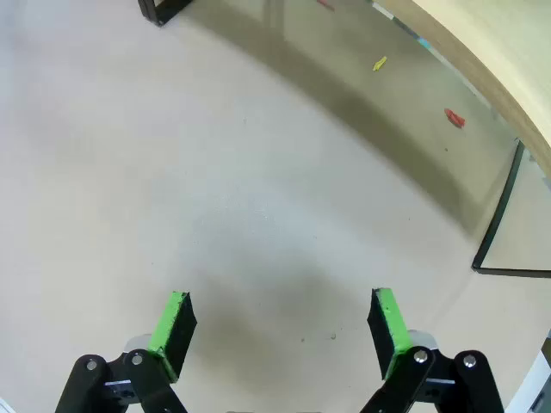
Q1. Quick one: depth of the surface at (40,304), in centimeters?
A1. 21.4

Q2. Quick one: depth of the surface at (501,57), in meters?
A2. 0.106

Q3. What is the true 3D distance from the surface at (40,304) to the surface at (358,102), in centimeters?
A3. 34.6

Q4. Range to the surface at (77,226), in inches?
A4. 8.9

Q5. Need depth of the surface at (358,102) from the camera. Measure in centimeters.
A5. 26.8

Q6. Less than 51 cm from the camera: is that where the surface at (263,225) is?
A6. yes

